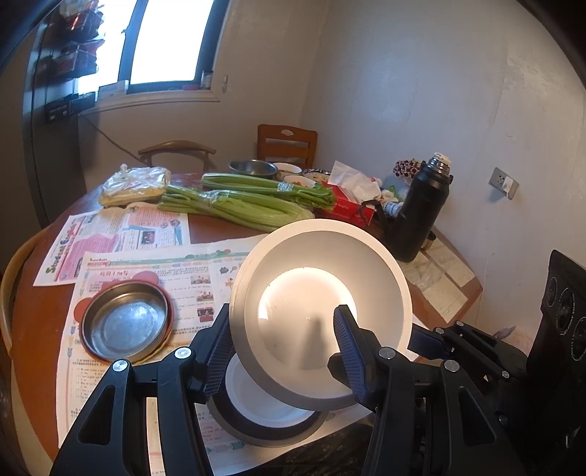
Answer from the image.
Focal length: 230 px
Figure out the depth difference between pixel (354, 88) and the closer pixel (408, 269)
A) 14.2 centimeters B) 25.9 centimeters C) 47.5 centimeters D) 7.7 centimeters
C)
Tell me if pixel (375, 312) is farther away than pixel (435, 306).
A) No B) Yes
A)
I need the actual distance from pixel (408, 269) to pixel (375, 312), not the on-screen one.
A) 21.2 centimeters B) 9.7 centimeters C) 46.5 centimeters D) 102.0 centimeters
C)
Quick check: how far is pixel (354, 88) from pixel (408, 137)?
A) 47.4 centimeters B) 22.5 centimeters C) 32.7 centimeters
A)
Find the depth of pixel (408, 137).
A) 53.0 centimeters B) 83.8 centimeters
B)
